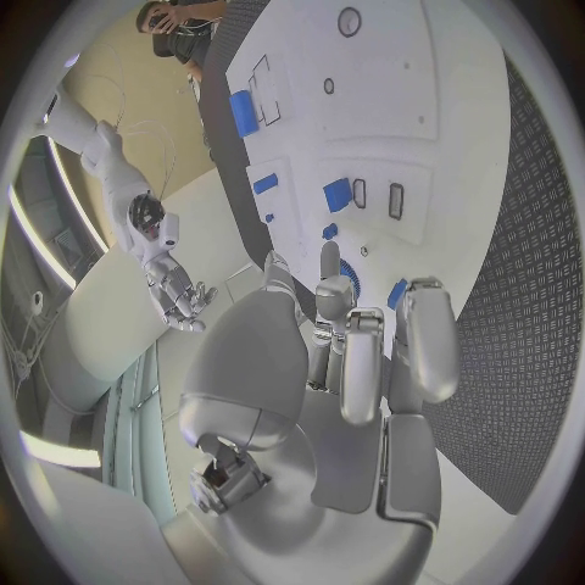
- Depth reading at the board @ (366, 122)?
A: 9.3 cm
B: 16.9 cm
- A
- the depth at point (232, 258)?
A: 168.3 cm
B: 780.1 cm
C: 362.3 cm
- A
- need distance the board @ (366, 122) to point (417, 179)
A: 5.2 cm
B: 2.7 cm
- A
